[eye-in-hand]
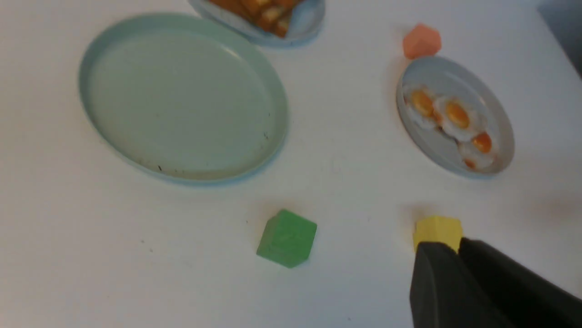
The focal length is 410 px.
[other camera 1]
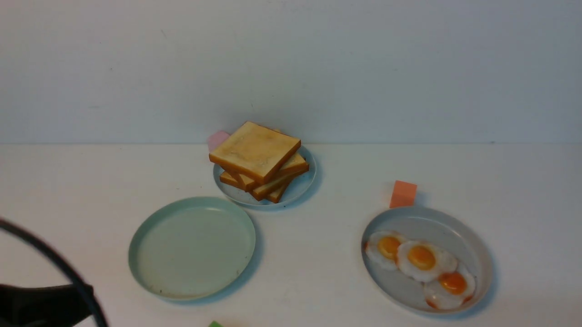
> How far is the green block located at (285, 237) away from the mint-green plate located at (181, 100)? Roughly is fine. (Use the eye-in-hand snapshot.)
163 millimeters
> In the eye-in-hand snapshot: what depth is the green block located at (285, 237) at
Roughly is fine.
322 millimeters
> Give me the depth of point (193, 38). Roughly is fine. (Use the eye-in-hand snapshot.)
417 millimeters
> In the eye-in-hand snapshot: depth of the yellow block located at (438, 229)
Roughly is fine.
401 millimeters
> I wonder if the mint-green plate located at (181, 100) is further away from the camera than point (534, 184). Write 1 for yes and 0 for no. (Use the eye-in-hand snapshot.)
0
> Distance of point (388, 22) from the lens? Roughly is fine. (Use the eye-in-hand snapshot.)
597 millimeters
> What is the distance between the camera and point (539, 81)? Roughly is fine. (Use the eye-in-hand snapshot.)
715 millimeters
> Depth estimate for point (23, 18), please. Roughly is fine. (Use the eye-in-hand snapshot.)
355 millimeters
